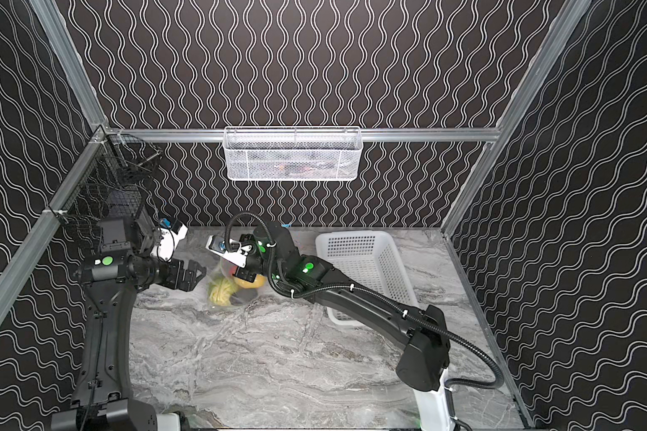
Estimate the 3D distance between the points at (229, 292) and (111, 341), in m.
0.511
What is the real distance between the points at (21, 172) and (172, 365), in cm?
58.8
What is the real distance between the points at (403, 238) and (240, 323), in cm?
69.6
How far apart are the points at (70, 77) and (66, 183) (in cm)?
28.4
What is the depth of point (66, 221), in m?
0.738
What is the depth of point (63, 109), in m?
0.797
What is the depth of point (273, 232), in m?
0.589
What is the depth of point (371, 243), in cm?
109.7
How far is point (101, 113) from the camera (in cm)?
90.5
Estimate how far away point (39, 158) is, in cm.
71.0
